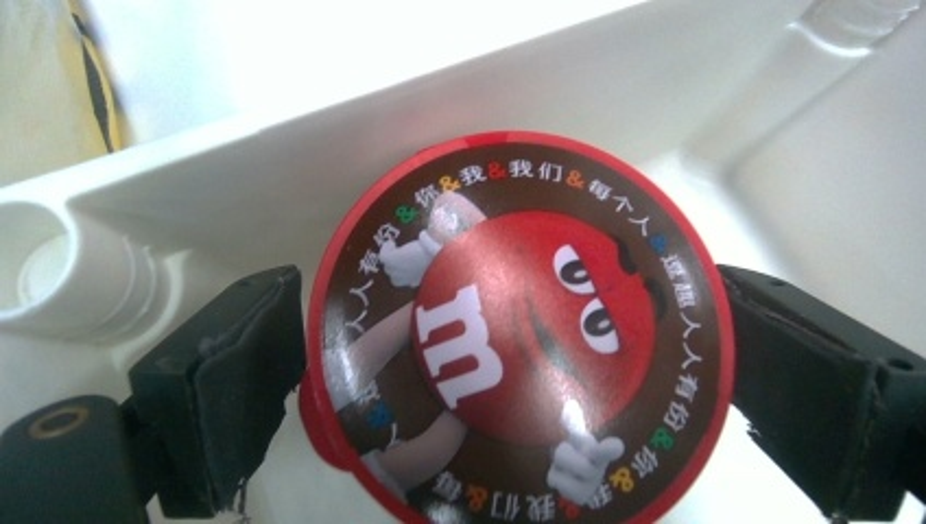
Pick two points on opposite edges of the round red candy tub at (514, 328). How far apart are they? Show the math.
Actual span ≈ 6.4 cm
Opposite edges: (309, 326), (730, 326)
Span in pixels = 730 - 309 = 421 px
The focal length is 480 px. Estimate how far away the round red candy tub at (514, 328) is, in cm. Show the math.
Distance from the camera = focal length · actual span / span in pixels = 480 · 6.4 / 421 = 7.3 cm
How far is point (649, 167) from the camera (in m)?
0.163
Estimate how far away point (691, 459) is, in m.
0.066
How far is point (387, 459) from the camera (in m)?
0.064
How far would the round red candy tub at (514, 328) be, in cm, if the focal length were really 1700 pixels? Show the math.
Distance from the camera = focal length · actual span / span in pixels = 1700 · 6.4 / 421 = 25.8 cm
